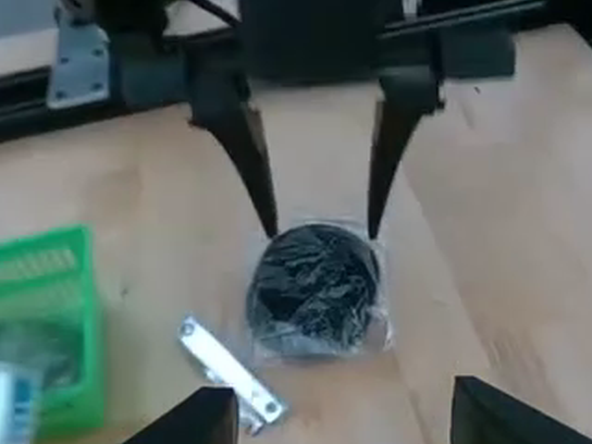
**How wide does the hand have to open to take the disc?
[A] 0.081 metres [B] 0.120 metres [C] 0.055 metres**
A

